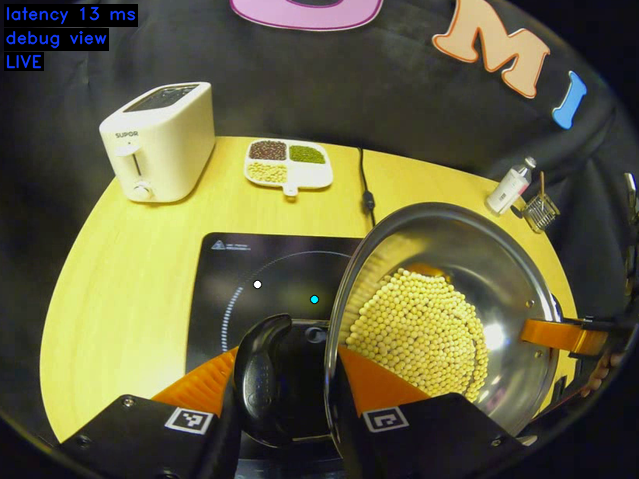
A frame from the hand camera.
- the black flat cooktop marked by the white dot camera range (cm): 24.0
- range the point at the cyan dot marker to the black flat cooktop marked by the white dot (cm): 6.0
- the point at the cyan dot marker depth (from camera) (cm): 24.2
